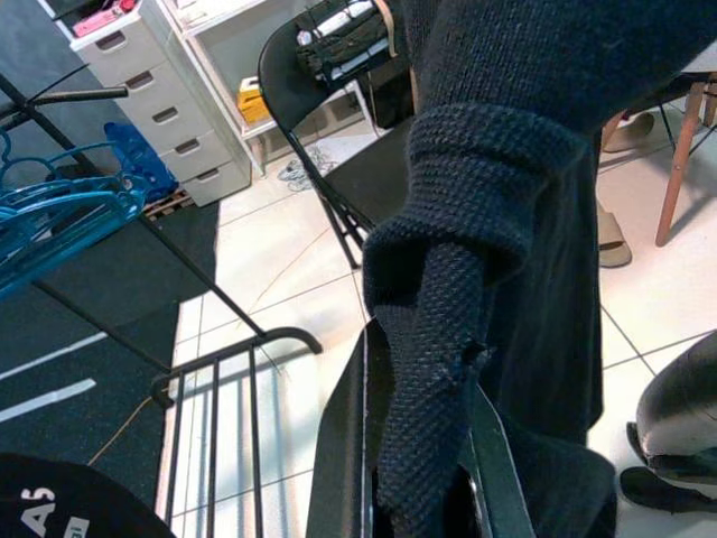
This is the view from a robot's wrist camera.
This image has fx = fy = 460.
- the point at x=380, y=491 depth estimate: 6.1cm
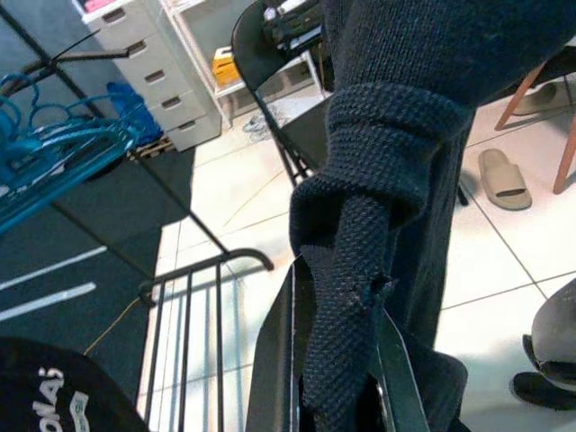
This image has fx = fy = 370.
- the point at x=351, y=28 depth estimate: 7.6cm
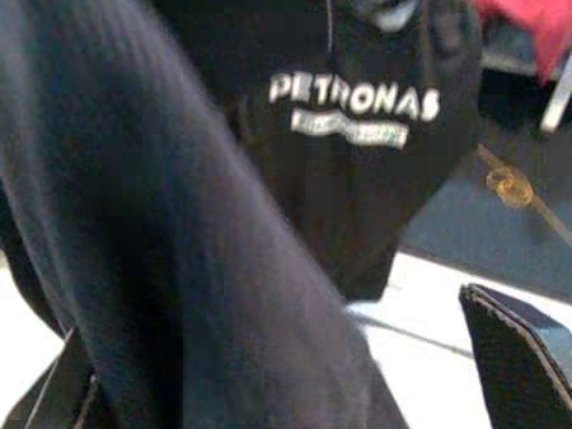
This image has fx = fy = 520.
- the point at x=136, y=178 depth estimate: 6.4cm
